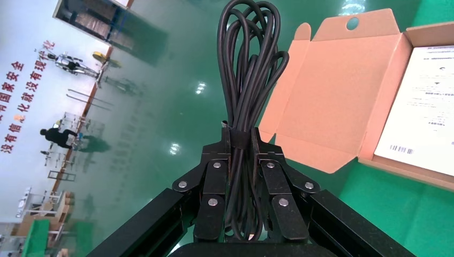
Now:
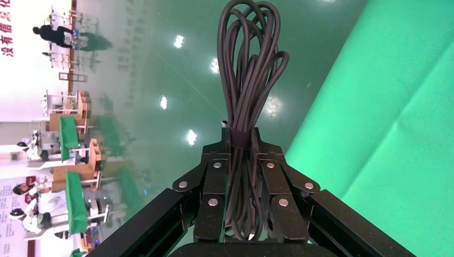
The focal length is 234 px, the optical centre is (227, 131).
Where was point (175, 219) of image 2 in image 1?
on the gripper
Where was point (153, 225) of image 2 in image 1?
on the gripper
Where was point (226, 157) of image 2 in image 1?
on the gripper
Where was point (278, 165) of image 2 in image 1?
on the gripper
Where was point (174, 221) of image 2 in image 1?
on the gripper
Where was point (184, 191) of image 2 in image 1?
on the gripper
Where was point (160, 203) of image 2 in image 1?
on the gripper
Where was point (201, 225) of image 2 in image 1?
on the gripper
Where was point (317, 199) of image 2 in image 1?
on the gripper
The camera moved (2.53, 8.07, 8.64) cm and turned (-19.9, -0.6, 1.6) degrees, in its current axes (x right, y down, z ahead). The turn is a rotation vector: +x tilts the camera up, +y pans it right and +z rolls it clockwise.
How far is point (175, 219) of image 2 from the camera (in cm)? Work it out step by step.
Match in image 1: it moves with the camera, so can't triangulate
Depth ≈ 9.7 cm
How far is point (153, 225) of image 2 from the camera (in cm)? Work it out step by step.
Match in image 1: it moves with the camera, so can't triangulate
Depth ≈ 8.4 cm
